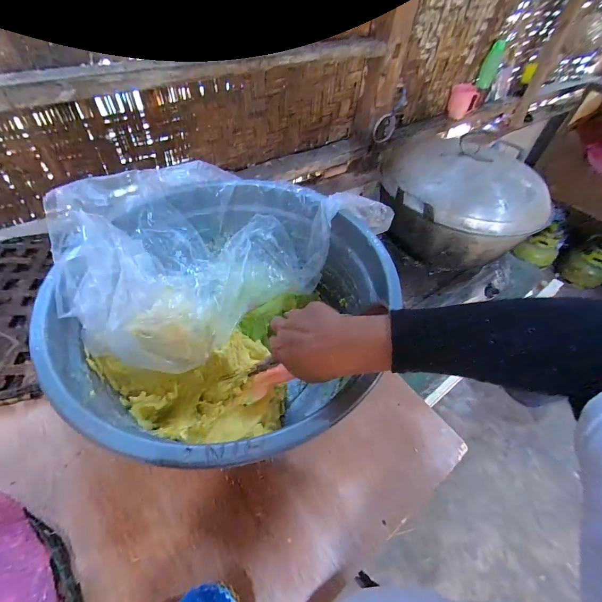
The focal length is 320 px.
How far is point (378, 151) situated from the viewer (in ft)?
3.761

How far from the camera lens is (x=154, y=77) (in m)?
0.640

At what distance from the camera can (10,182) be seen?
68.1 cm

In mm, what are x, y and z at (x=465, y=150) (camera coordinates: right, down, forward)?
(415, -381, 798)

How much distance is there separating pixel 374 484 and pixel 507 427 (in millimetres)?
1277

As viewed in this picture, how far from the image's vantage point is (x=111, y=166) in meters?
0.755

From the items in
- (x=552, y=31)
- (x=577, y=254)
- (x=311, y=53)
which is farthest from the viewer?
(x=577, y=254)

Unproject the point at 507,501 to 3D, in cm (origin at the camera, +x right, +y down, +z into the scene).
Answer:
(79.2, 77.1, 121.2)

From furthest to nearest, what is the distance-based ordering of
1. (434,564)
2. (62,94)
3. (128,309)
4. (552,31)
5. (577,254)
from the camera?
1. (577,254)
2. (552,31)
3. (434,564)
4. (62,94)
5. (128,309)

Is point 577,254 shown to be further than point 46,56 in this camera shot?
Yes

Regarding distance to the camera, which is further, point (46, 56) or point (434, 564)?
point (434, 564)

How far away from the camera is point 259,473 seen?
0.405 metres

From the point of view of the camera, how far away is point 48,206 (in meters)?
0.399

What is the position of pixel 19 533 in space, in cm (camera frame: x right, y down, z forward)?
(-30.1, 24.8, 33.7)

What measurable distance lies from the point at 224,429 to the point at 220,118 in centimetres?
79.2

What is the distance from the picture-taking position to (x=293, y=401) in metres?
0.478

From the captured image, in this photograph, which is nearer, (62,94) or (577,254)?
(62,94)

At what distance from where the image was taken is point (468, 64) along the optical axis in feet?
4.109

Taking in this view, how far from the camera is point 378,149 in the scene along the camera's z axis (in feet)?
3.789

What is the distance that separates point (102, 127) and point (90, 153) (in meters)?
0.069

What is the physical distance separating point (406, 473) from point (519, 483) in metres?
1.201

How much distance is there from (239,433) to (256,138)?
2.791 ft

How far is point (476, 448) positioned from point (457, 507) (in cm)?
26.6
